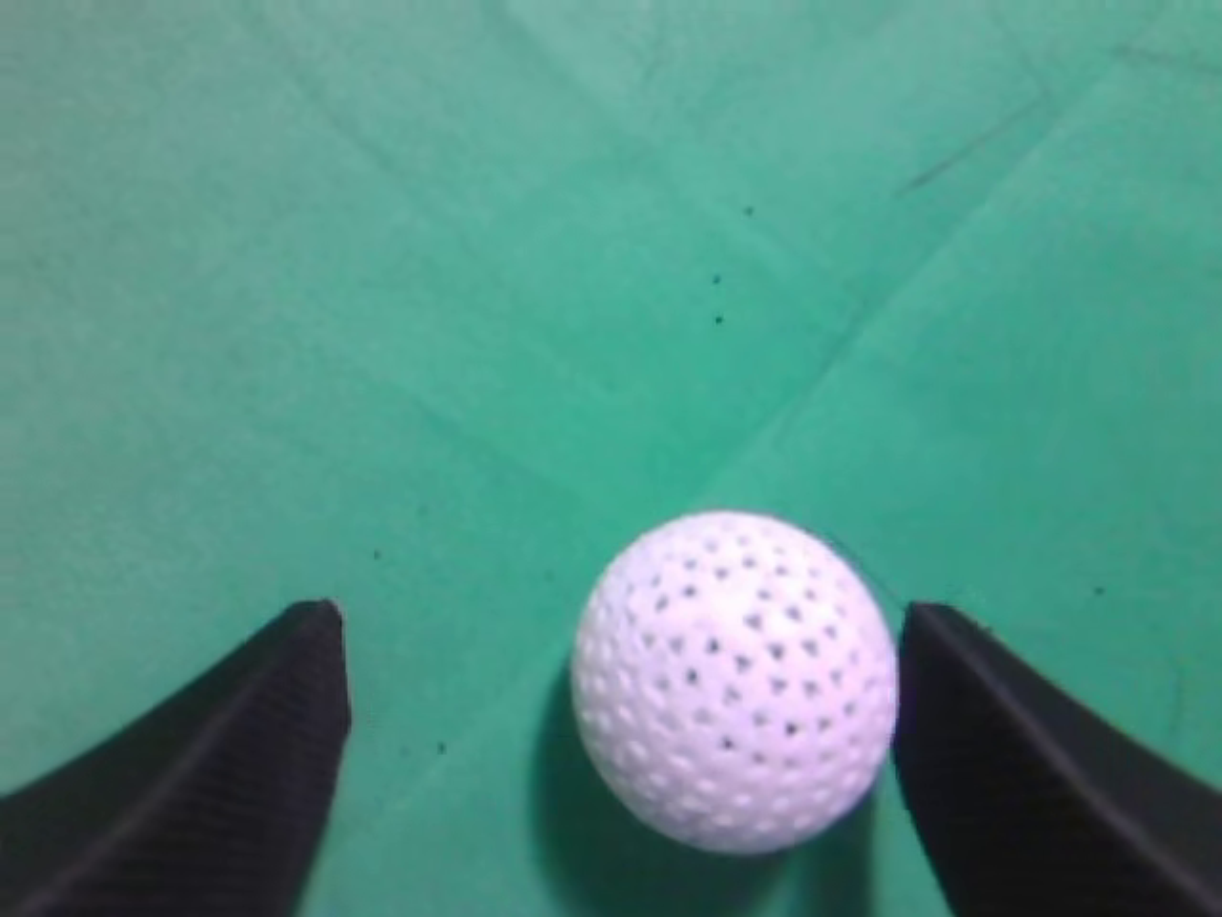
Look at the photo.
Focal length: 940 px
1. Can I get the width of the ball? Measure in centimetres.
3.7 centimeters
